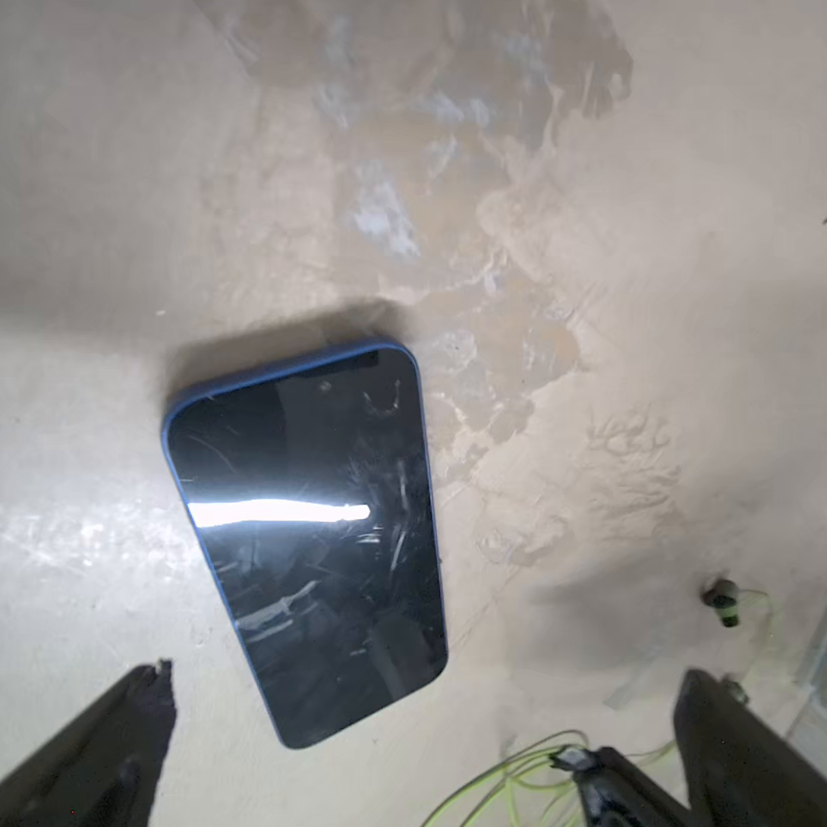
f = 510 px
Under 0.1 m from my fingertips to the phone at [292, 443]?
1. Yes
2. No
1.
